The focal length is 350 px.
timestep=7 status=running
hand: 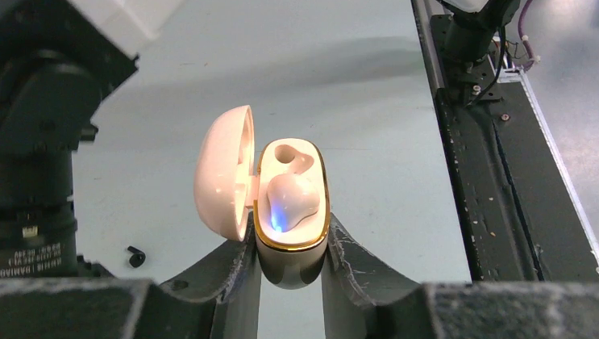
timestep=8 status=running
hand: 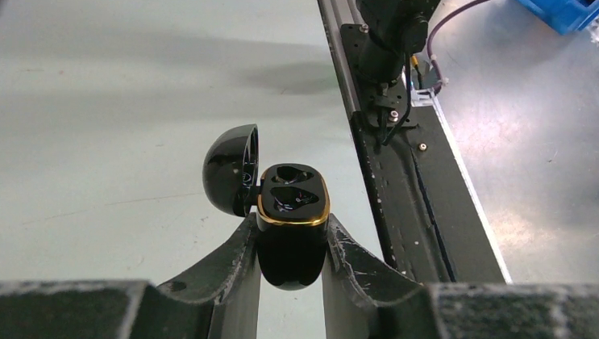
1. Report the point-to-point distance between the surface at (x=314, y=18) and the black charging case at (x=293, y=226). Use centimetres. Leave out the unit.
52
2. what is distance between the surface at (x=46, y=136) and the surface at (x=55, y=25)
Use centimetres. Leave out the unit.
18
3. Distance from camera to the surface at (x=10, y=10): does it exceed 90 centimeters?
No.
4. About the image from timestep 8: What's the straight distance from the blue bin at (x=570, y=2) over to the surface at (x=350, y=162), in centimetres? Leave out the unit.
52
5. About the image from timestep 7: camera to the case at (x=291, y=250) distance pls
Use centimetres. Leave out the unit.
10
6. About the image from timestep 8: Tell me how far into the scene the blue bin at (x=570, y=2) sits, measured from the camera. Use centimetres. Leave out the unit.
59
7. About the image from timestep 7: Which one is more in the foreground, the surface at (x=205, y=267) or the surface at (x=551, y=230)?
surface at (x=205, y=267)
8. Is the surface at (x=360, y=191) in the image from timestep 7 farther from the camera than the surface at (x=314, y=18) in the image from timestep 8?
No.
